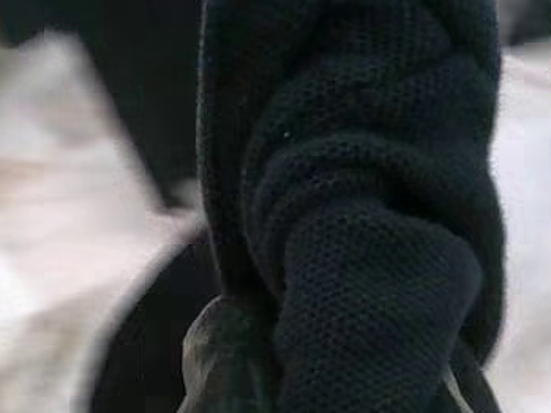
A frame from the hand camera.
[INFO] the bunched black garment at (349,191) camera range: 2.7 inches.
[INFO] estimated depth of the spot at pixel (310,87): 3.1 inches.
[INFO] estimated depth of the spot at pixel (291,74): 3.2 inches.
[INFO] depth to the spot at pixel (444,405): 2.5 inches.
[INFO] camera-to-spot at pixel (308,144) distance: 2.9 inches.
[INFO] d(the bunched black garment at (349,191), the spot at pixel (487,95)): 1.0 inches.
